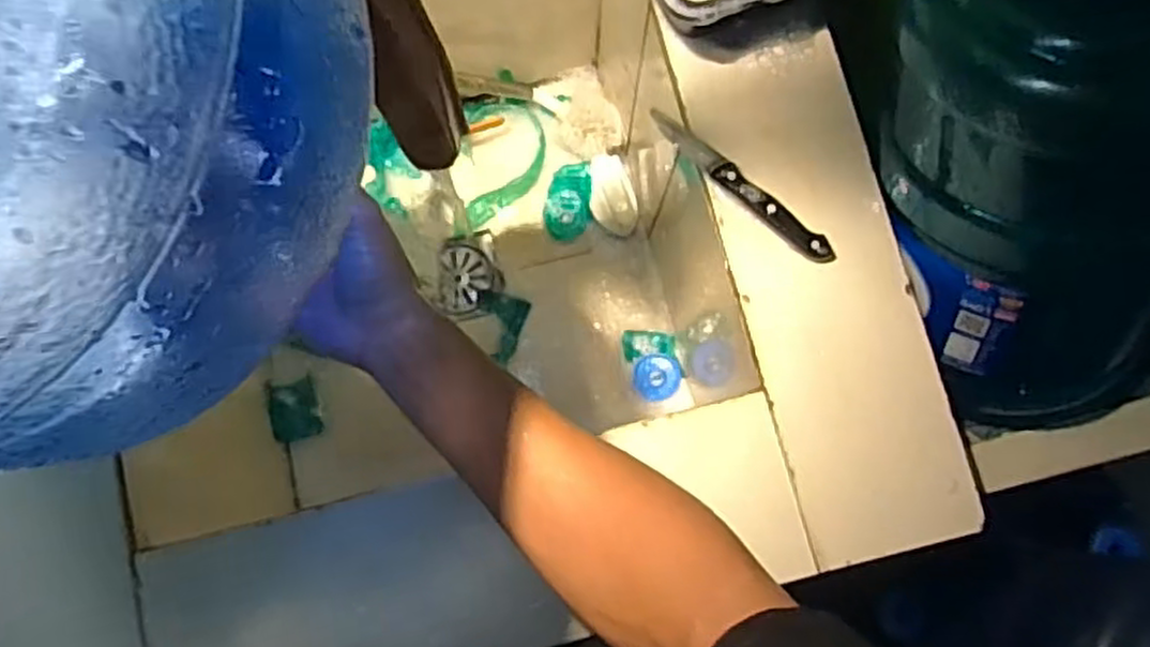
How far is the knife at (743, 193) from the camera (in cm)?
63.2
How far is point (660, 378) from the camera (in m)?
0.966
